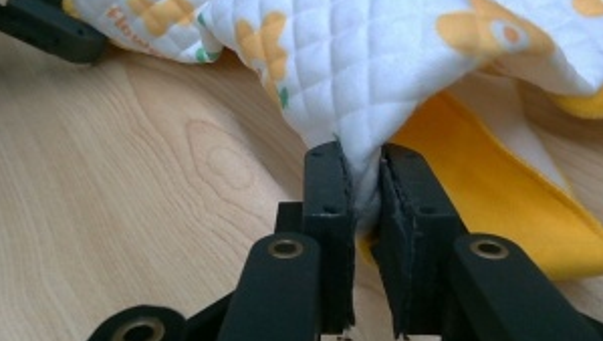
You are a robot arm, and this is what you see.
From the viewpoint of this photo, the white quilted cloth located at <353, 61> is 0.093 metres away.
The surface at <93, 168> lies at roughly 0.186 metres from the camera.
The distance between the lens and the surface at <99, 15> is 0.195 metres.
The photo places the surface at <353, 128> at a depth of 0.094 metres.
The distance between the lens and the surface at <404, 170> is 0.088 metres.
